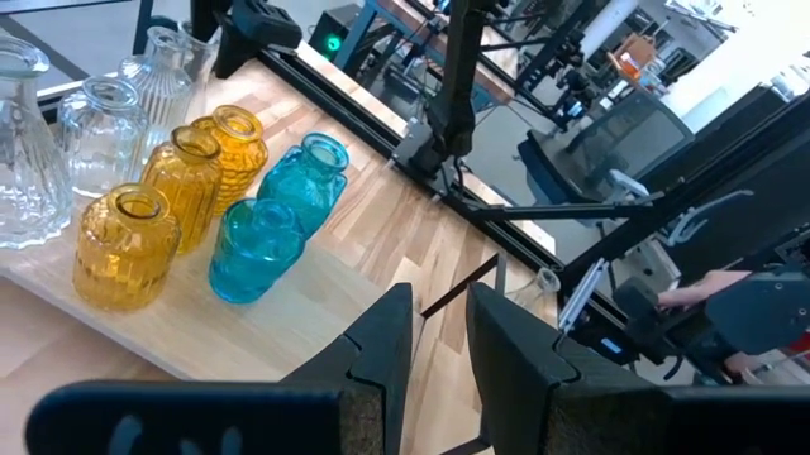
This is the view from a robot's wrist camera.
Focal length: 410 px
- How far to the left or right of where the gripper is pointing is the amber-yellow vase at (232, 124)? Give it in metres. Use a full sentence.
- The left/right gap between the gripper fingers and the amber-yellow vase at (232, 124) measures 0.169 meters left.
- Left or right of the claw is the amber vase at (128, 229)? Use a full sentence.
- For alignment with the amber vase at (128, 229), the direction of travel is left.
- 0.2 meters forward along the gripper axis — would that still leave it short of the amber vase at (128, 229)?
- nope
- how far do I still have to push forward to be even with the amber-yellow vase at (232, 124)
Give it in metres. Use a full sentence.
- Along the tool axis, the amber-yellow vase at (232, 124) sits beyond the tool tip by 0.280 meters.
- Does pointing the jaws straight at the amber-yellow vase at (232, 124) require an upward or a downward shift in the gripper camera image? Use a full sentence.
- To face the amber-yellow vase at (232, 124) head-on, the arm should shift in its camera frame up.
